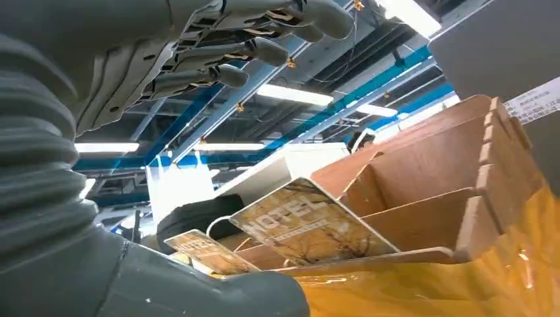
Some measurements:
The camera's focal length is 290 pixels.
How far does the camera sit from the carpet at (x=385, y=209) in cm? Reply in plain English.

I'd need a view that shows the carpet, and this one doesn't.

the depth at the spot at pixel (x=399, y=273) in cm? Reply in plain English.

The camera is 9.3 centimetres from the spot at pixel (x=399, y=273).

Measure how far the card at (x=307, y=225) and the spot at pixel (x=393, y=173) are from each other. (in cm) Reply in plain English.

Roughly 14.8 centimetres in a straight line.

